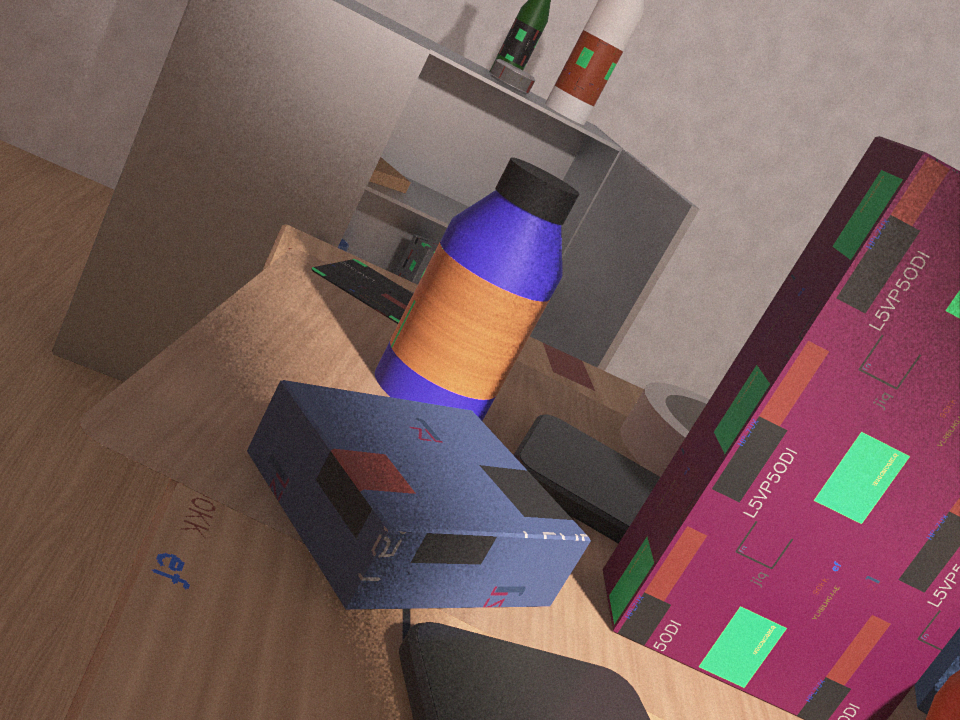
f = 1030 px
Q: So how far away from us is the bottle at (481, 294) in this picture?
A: about 38.5 cm
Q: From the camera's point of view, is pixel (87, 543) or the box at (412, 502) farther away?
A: pixel (87, 543)
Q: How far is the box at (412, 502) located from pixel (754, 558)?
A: about 11.1 cm
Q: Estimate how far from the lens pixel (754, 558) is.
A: about 31.3 cm
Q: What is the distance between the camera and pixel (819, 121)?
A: about 309.4 cm
